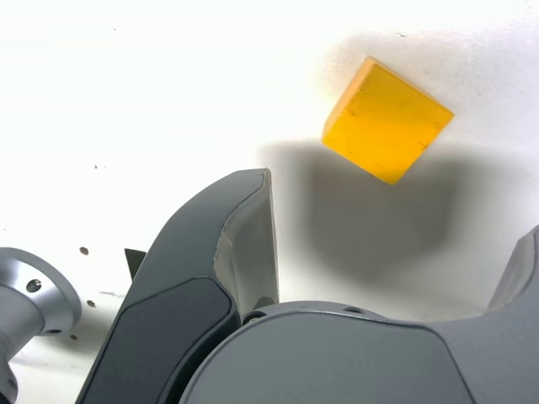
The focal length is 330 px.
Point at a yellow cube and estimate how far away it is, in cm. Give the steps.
Position in the image: (386, 119)
Endpoints: (357, 164), (411, 85)
Span in the image = √((411 - 357)² + (164 - 85)²) = 96 px
Actual span ≈ 4.0 cm
Depth = focal length · actual span / span in the image = 330 · 4.0 / 96 = 13.8 cm
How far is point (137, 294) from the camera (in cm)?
7.3
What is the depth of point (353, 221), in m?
0.214
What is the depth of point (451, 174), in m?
0.187
